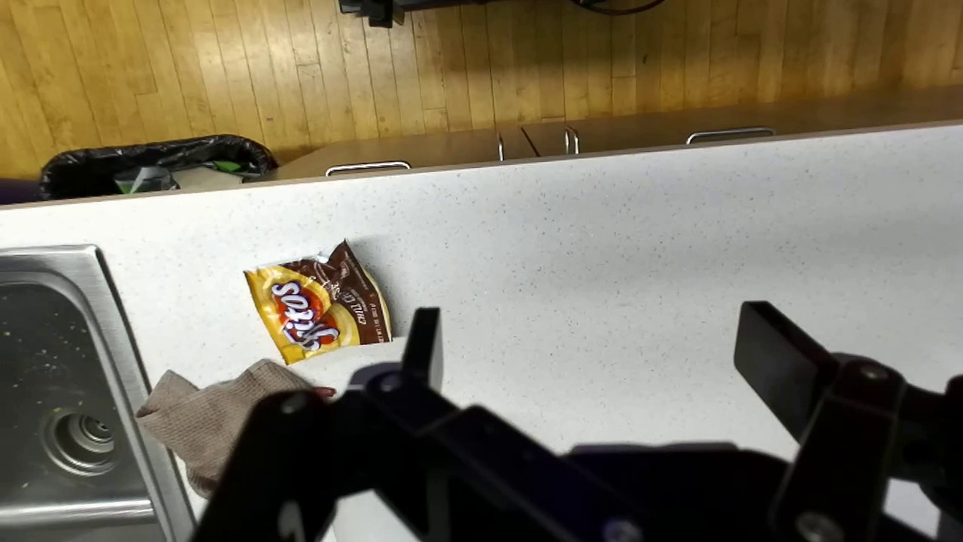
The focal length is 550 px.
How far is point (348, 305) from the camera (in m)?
0.55
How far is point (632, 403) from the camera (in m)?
0.62
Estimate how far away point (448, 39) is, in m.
1.30
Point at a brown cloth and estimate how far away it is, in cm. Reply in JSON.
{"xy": [192, 416], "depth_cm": 57.3}
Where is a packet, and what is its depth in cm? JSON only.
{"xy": [319, 302], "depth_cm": 54.6}
